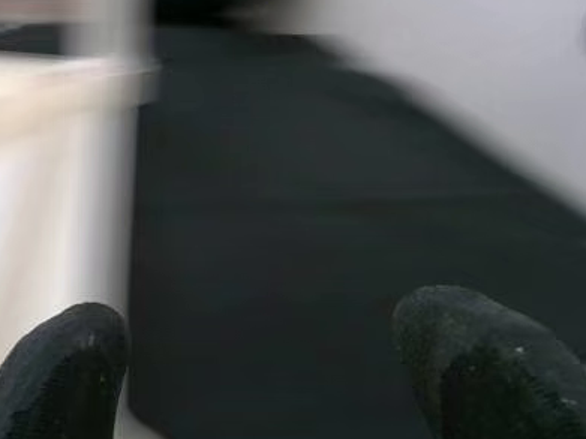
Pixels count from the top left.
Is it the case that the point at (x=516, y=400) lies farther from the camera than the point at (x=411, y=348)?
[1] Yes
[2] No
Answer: 2
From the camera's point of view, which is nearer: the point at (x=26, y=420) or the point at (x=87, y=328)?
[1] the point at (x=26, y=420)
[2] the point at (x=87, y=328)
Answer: 1
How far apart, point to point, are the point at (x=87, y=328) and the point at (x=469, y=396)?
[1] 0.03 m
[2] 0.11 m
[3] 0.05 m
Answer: 3
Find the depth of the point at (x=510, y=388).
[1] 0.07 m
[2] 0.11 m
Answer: 1
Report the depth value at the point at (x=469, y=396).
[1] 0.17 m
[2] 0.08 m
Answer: 2
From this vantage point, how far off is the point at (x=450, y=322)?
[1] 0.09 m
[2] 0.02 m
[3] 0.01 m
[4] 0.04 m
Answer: 1
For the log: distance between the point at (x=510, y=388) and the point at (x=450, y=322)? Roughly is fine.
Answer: 0.02 m
